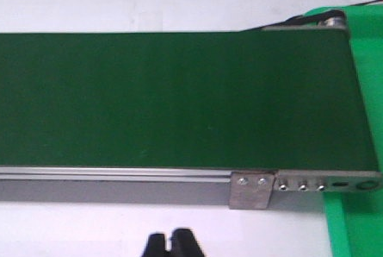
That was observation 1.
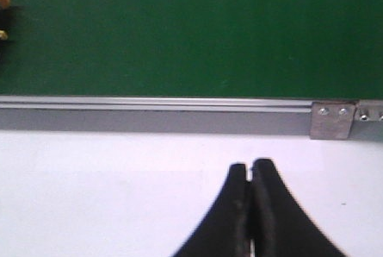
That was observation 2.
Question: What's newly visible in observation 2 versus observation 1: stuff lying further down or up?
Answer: Down

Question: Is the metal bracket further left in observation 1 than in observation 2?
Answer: Yes

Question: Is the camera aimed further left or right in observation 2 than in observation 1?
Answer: Left

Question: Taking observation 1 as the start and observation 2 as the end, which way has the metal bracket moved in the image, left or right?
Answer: Right

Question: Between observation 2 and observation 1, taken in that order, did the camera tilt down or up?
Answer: Up

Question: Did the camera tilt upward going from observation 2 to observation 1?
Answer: Yes

